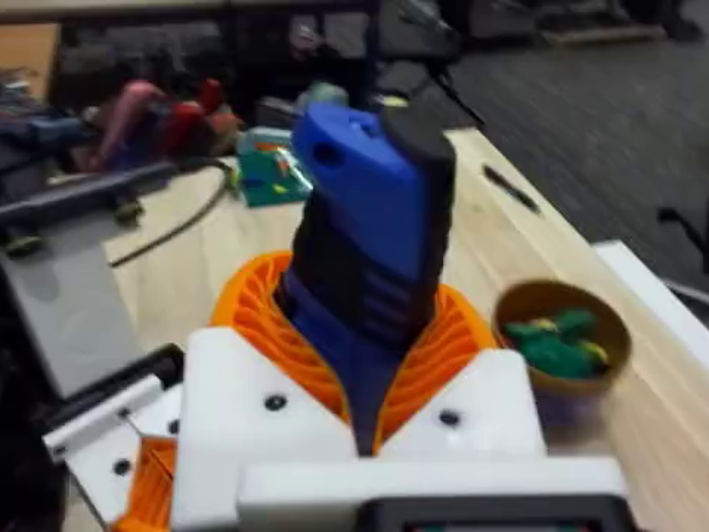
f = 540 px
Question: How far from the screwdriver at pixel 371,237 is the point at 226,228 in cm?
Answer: 69.2 cm

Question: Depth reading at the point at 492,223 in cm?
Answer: 85.8 cm

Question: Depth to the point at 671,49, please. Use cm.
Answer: 382.2 cm

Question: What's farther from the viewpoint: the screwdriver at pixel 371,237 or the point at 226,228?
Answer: the point at 226,228

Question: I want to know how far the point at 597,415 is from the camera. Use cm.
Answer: 58.8 cm

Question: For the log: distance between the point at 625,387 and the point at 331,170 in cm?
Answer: 58.7 cm

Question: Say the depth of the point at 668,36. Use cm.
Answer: 387.3 cm

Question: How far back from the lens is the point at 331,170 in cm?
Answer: 15.4 cm

